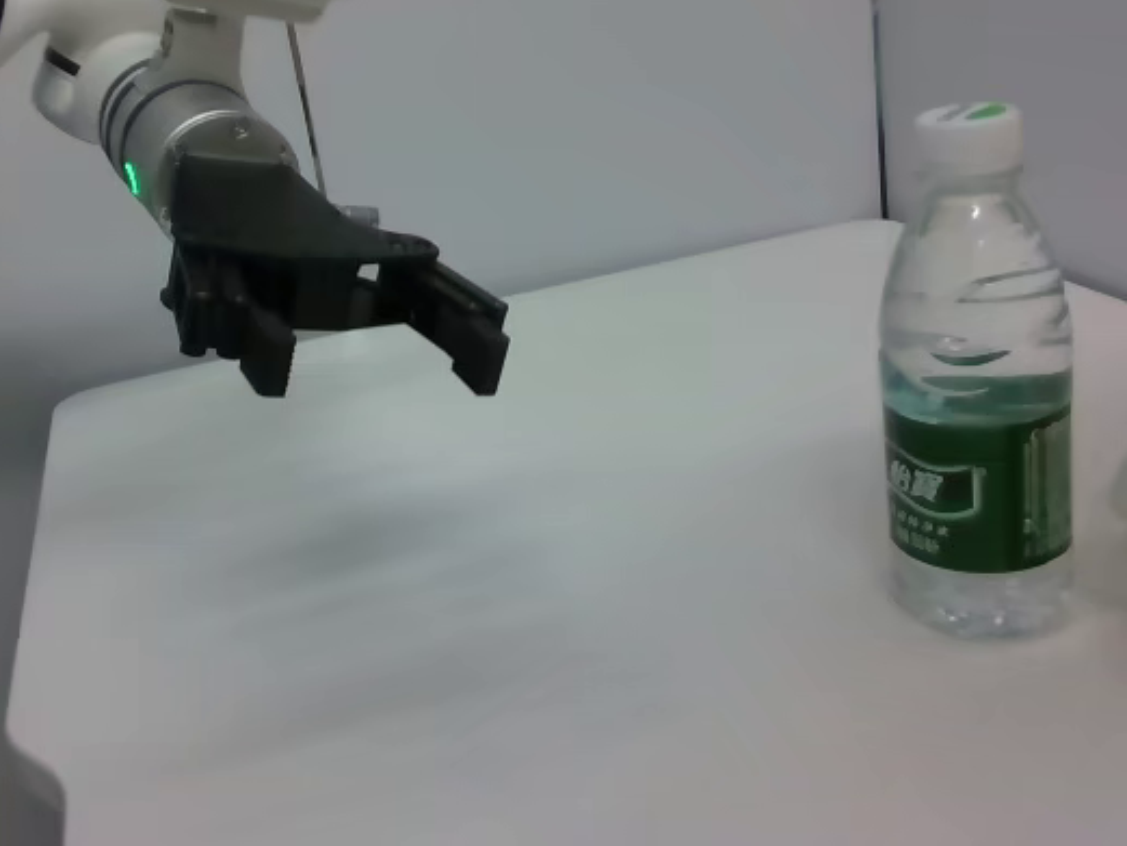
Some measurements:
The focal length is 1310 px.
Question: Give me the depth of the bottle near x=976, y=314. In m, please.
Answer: 0.418 m

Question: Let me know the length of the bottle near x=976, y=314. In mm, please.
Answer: 180 mm

